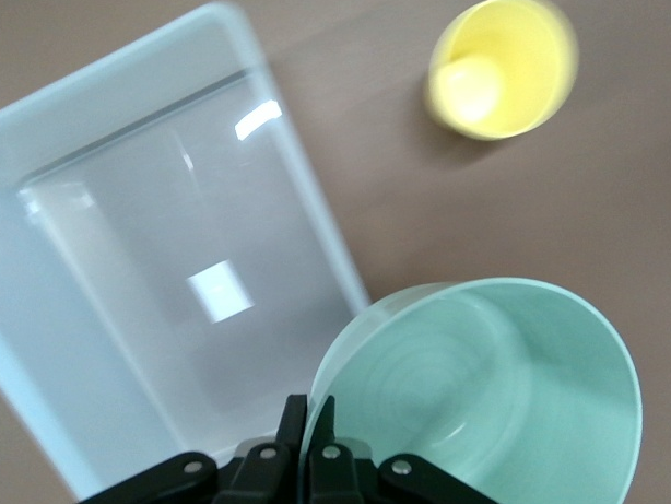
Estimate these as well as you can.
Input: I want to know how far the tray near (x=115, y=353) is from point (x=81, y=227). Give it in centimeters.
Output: Roughly 11.2 cm
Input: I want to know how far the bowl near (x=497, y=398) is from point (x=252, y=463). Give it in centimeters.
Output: Roughly 13.2 cm
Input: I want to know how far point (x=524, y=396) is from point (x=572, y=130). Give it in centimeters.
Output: Roughly 23.1 cm
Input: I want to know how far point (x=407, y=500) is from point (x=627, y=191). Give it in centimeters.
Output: Roughly 34.0 cm
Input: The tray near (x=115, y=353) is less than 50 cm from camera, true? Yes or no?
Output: Yes
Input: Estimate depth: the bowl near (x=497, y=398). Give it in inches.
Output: Roughly 7.8 in
